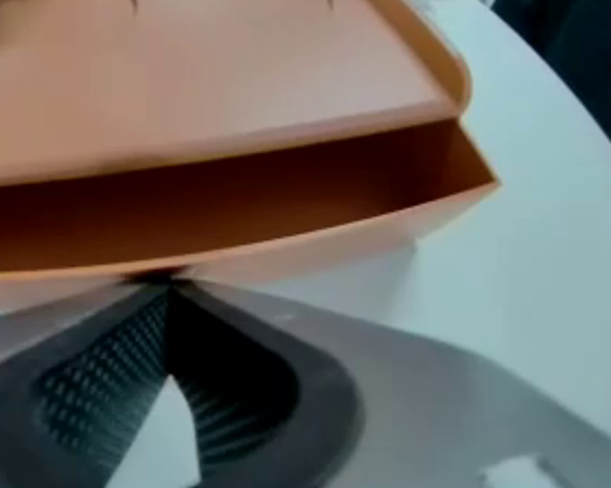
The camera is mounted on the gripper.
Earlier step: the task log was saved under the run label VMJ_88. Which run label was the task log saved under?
VMJ_88
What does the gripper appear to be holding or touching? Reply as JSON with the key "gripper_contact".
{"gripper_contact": "the front edge of the open drawer"}
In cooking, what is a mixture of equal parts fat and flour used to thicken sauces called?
A roux
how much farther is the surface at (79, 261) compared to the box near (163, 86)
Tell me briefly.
Estimated 0.035 m.
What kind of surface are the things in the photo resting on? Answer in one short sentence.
They are resting on a smooth, white surface that looks like a tabletop.
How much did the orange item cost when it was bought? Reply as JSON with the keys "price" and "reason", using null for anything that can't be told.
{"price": null, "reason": "The photo can't show what it cost."}
